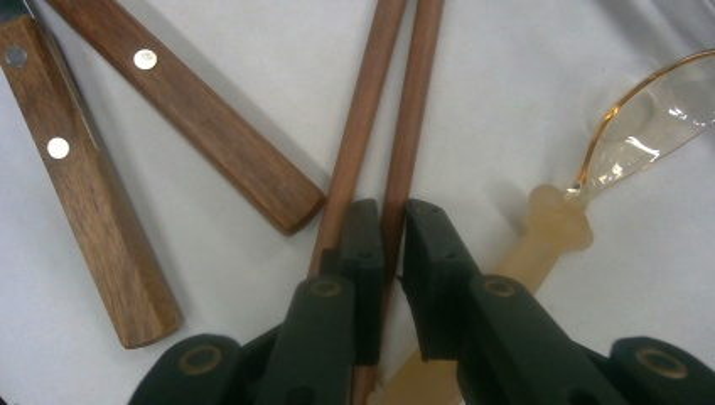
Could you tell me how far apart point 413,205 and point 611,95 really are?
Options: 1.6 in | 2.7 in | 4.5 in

2.7 in

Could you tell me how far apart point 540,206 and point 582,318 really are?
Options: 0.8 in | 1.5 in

1.5 in

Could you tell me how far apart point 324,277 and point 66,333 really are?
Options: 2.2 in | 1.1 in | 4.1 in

4.1 in

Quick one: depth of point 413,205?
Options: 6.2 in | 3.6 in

3.6 in

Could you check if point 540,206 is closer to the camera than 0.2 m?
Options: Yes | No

Yes

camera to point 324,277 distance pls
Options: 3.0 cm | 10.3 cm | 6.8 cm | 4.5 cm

6.8 cm

